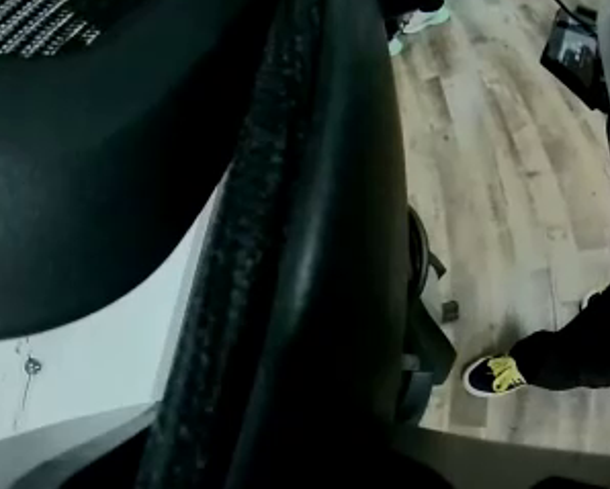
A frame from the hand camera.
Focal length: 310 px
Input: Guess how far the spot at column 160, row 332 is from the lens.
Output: 40.2cm
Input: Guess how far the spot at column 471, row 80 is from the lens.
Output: 124.7cm
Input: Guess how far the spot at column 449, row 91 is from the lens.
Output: 128.8cm
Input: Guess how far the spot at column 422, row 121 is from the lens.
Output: 129.3cm
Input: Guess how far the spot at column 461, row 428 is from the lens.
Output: 78.6cm
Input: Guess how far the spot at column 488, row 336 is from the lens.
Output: 87.0cm
